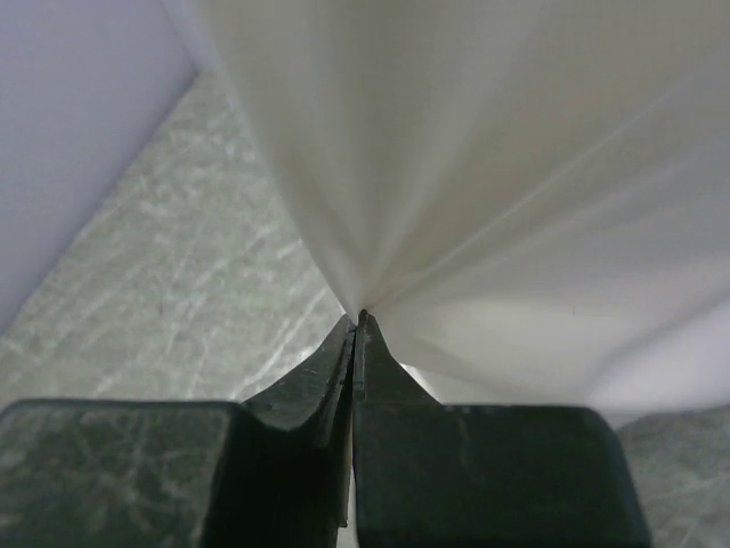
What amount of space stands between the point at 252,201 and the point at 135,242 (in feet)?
0.536

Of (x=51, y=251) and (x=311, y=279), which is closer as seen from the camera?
(x=311, y=279)

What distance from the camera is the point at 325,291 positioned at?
48.1 cm

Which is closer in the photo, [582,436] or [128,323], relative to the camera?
[582,436]

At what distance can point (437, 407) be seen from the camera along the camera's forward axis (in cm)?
3.5

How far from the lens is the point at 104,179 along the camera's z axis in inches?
25.64

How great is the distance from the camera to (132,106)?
2.224ft

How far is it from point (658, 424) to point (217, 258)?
47.3 centimetres

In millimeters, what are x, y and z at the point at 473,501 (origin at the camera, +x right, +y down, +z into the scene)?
(7, 15, 30)

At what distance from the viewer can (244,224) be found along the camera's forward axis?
1.827ft

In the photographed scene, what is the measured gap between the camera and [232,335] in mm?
477

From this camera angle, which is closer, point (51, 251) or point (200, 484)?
point (200, 484)

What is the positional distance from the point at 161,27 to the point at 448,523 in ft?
2.813

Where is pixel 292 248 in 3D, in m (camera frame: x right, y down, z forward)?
(-0.095, -0.027, 0.521)

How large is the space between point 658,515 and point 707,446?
67mm

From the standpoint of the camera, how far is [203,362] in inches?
18.33

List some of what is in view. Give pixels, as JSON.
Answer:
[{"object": "thin pillowcase fabric", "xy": [513, 171]}]

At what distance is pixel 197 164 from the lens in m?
0.635
